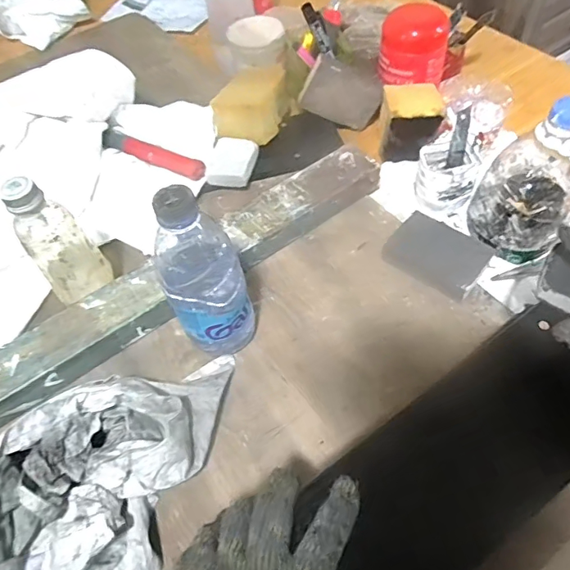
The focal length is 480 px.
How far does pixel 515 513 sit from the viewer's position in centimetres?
39.3

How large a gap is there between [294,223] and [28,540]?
388 mm

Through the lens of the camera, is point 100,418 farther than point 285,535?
Yes

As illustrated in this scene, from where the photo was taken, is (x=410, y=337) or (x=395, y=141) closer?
(x=410, y=337)

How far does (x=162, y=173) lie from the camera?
2.055ft

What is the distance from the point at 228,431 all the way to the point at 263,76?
478 mm

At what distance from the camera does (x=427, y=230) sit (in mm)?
553

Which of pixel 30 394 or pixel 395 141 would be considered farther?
pixel 395 141

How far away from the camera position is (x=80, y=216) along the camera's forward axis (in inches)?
23.16

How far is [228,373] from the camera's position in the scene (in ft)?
1.530

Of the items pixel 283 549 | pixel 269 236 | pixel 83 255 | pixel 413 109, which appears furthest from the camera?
pixel 413 109

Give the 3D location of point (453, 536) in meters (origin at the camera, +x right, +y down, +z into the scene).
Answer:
(0.137, 0.205, 0.392)

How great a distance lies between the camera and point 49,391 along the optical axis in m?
0.465

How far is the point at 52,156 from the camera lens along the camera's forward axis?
24.35 inches

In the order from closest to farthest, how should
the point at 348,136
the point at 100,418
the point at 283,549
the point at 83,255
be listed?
the point at 283,549 → the point at 100,418 → the point at 83,255 → the point at 348,136

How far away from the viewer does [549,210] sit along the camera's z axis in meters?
0.481

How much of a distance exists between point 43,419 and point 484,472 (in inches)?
14.88

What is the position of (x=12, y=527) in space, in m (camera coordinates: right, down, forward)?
(-0.224, 0.199, 0.395)

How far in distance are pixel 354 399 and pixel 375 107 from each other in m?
0.415

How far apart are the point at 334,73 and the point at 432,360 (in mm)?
388

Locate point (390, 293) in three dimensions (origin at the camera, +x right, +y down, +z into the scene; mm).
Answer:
(114, 9, 519)

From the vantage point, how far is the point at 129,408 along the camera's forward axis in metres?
0.413

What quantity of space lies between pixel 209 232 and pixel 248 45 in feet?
1.432
